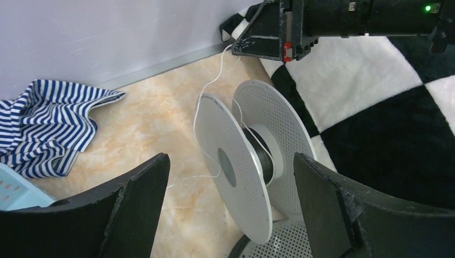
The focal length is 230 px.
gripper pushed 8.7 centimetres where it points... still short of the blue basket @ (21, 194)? no
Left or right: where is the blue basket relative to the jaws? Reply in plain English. In the photo, the blue basket is found to the left of the gripper.
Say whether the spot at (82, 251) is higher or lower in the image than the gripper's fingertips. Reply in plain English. The spot at (82, 251) is lower in the image.
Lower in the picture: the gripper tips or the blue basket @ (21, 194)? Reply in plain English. The blue basket @ (21, 194) is lower in the picture.
